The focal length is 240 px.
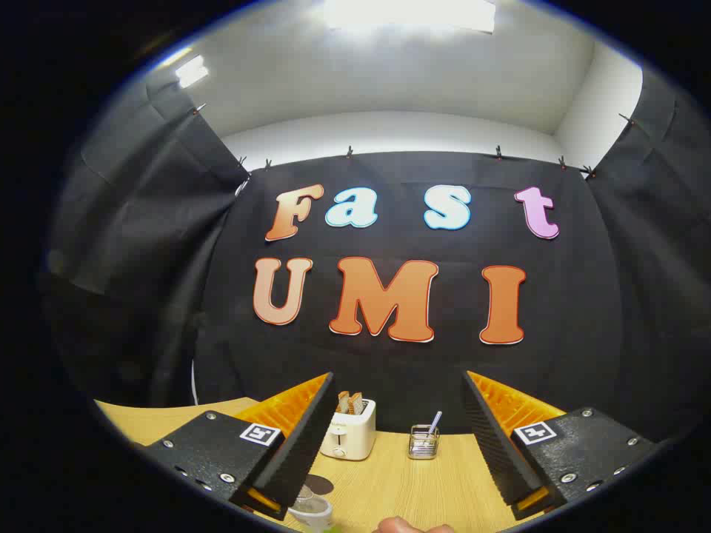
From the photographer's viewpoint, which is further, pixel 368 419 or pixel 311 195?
pixel 311 195

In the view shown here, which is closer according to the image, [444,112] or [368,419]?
[368,419]

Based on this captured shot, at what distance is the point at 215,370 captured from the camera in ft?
2.943

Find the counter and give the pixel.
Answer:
(395, 480)

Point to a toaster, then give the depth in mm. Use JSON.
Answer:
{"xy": [348, 437], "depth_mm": 399}

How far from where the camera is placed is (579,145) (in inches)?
45.63

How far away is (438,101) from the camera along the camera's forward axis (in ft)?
5.662

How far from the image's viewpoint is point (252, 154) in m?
2.171

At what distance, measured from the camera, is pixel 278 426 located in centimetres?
8.4

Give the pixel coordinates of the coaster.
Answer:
[319, 485]

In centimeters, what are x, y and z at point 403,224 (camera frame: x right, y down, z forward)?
(17.7, -18.4, 89.8)

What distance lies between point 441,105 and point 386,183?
168.5cm

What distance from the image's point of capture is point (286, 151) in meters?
1.995

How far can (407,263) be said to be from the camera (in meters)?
0.811

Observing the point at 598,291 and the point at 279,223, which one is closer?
the point at 598,291

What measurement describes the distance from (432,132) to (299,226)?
1564 millimetres

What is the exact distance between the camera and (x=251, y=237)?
113.9 cm

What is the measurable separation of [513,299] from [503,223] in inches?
13.42

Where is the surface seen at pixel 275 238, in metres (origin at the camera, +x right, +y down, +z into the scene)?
(-0.376, -0.147, 1.080)

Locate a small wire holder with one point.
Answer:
(424, 442)

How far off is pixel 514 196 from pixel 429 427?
1009mm
